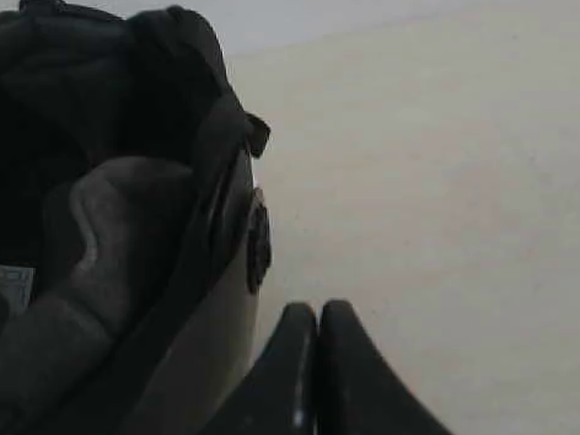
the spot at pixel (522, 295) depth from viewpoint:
33.9 cm
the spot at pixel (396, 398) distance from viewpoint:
8.3 cm
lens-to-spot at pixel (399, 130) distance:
49.2 cm
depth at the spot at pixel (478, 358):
31.4 cm
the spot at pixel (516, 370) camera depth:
30.4 cm
